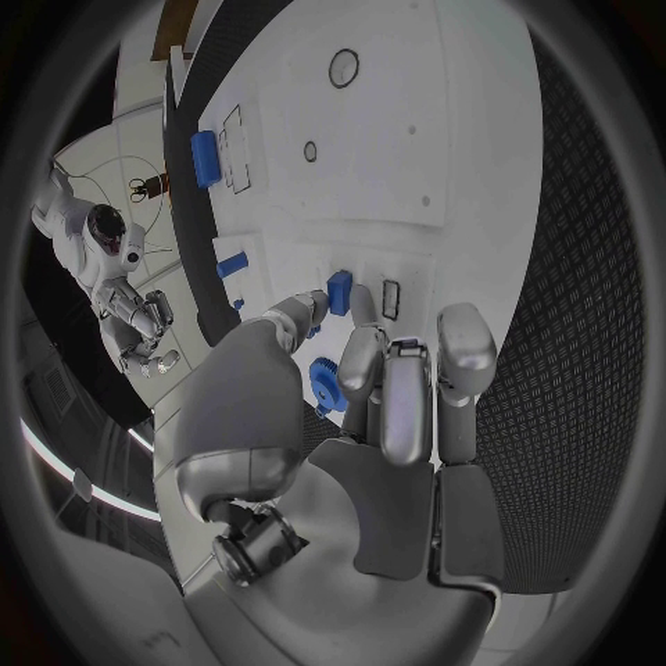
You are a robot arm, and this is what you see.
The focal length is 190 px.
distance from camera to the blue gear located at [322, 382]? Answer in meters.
0.198
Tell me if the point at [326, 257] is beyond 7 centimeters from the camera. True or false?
True
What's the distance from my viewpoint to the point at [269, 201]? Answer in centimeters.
15.6
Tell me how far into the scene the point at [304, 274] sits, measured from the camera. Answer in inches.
6.3
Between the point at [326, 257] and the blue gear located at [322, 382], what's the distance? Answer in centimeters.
10.7
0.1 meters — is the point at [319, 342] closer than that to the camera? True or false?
False
